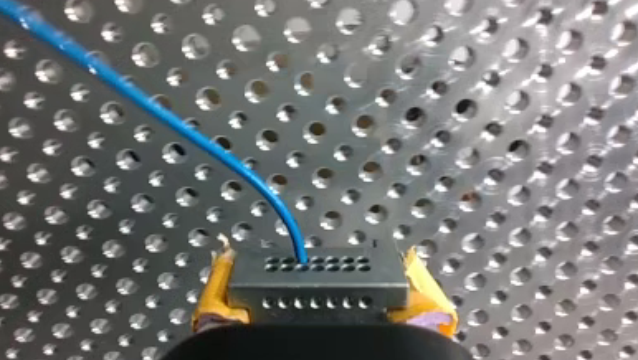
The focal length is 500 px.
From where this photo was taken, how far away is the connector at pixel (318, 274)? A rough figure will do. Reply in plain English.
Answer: Somewhere near 12 centimetres.
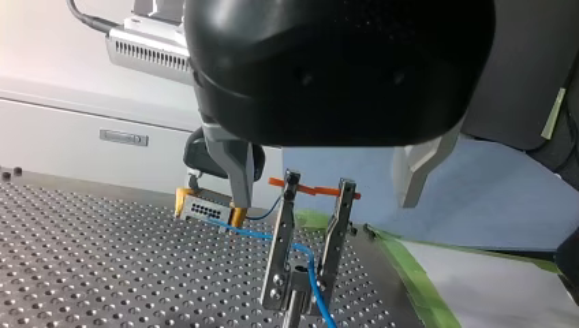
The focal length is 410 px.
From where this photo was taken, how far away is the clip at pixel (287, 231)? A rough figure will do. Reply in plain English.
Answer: Somewhere near 18 centimetres.
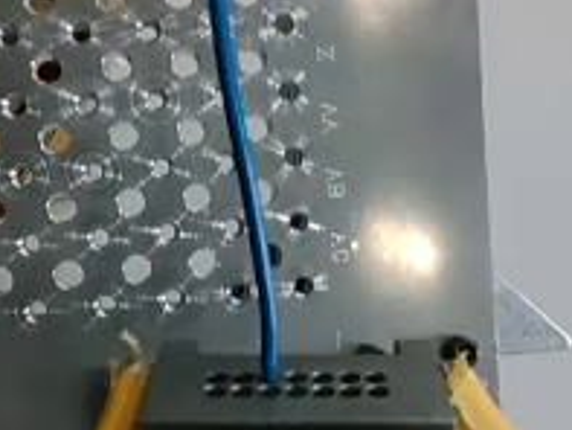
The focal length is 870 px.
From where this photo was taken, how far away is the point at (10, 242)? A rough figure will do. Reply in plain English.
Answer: Somewhere near 25 centimetres.
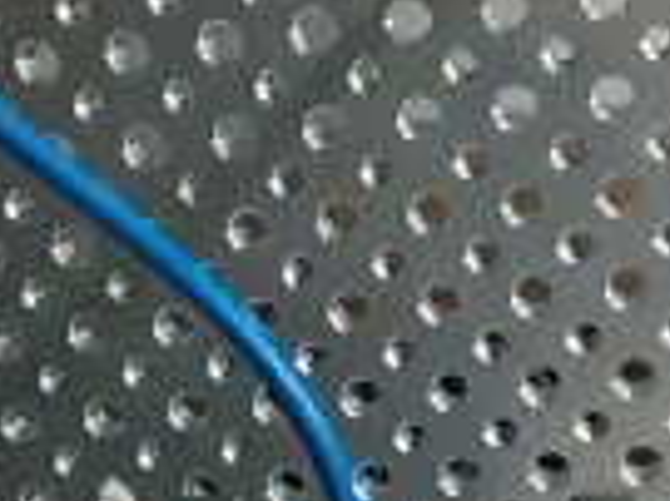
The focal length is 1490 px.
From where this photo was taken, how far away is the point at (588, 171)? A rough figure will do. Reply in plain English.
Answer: Somewhere near 31 centimetres.
